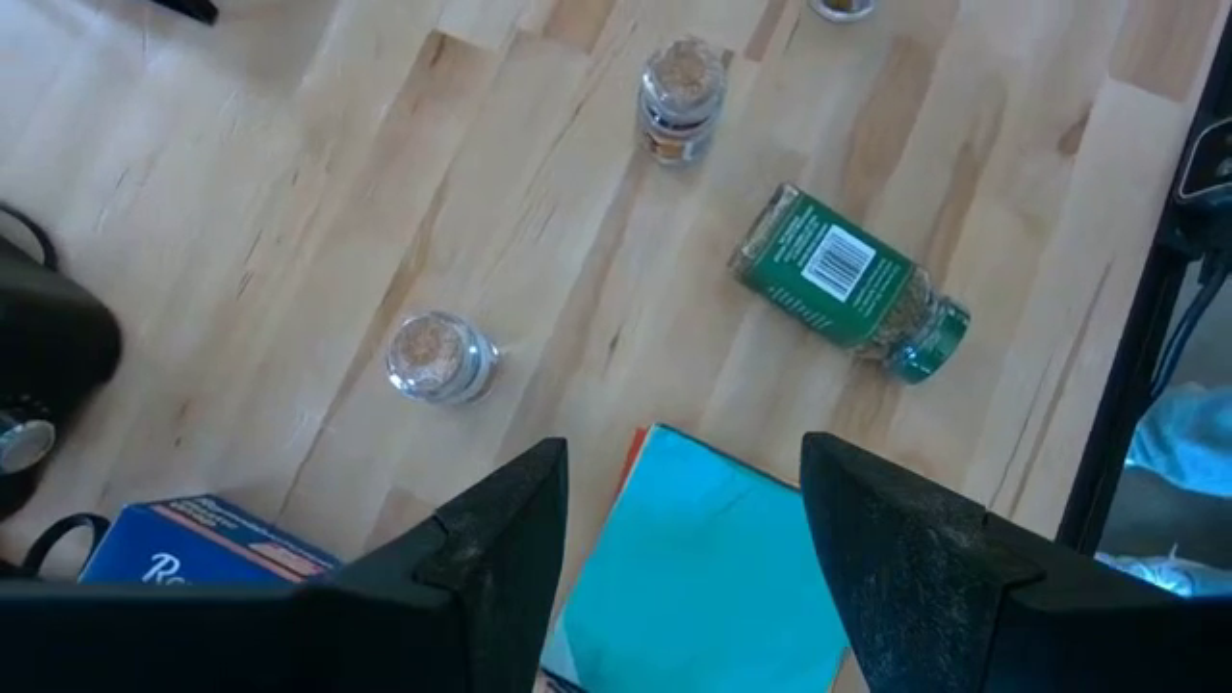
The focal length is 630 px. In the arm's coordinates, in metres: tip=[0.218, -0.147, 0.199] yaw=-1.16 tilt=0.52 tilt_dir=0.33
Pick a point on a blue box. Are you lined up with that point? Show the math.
Blue box: at (193, 559)
Where the gripper would land: (622, 458)
Offset right in the image: about -0.177 m
Offset up in the image: about -0.042 m
Image right, in the arm's axes = (cos(yaw), sin(yaw)) = (cos(-1.16), sin(-1.16)) = (0.399, -0.917)
Image up, in the arm's axes = (-sin(yaw), cos(yaw)) = (0.917, 0.399)
Move = offset right * image right + offset up * image up = -0.177 * (0.399, -0.917) + (-0.042) * (0.917, 0.399) = (-0.109, 0.146) m
Goal = tip + move = (0.218, -0.147) + (-0.109, 0.146) = (0.109, -0.001) m
Length of the move = sqrt((-0.109)^2 + 0.146^2) = 0.182 m
Lined up (within 0.02 m)? 0.182 >= 0.02, so no
